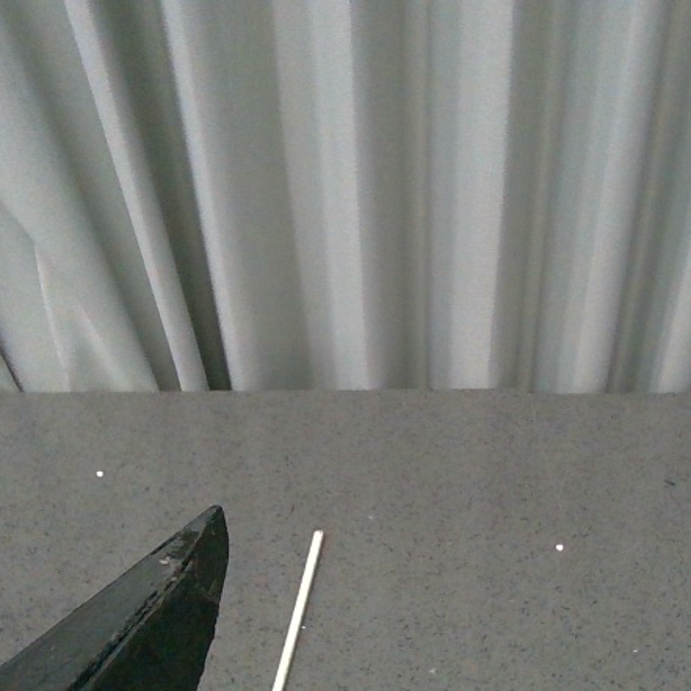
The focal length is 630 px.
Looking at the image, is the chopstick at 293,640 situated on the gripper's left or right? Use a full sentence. Relative to my fingers, the chopstick at 293,640 is on my left.
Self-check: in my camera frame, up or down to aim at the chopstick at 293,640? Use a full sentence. For the fingers to point right at the chopstick at 293,640, the wrist-cam view says move down.
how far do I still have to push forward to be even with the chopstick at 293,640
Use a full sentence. The remaining forward travel before the fingers are even with the chopstick at 293,640 is 196mm.
